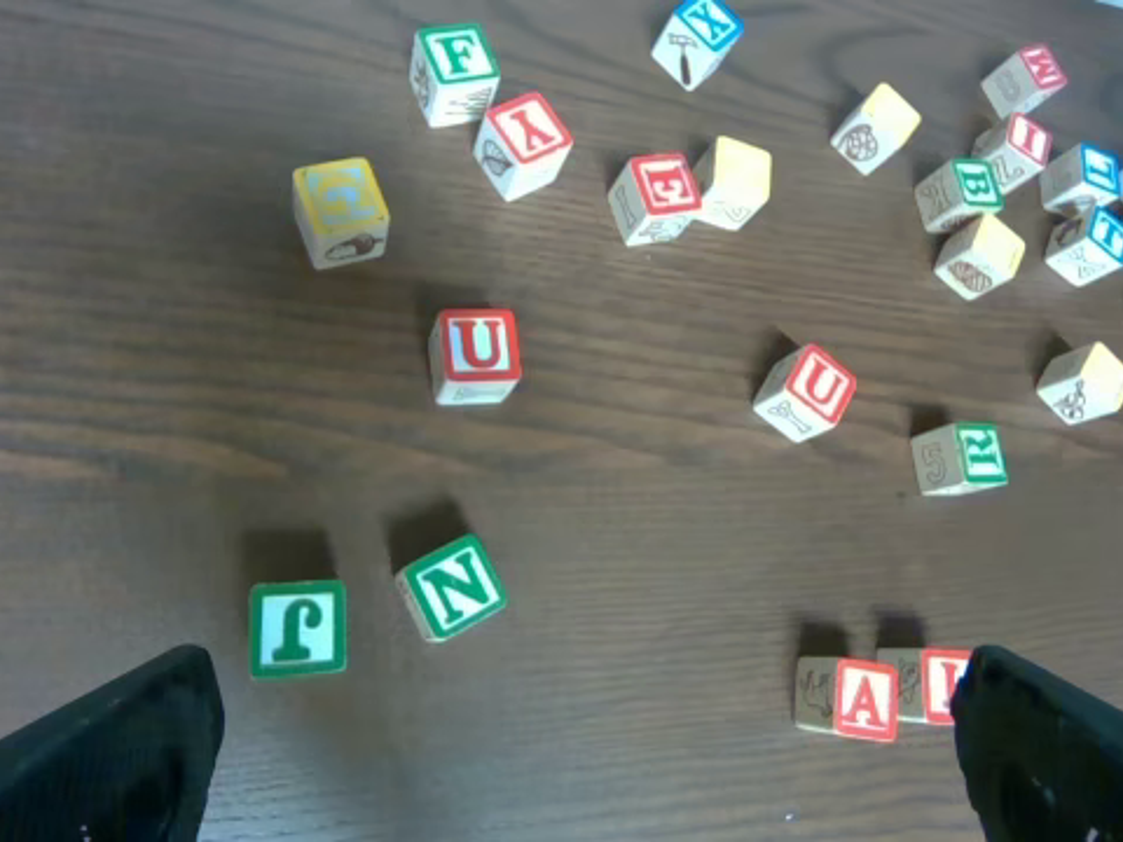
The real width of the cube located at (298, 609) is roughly 2.9cm.
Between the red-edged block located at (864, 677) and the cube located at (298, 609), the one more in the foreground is the cube.
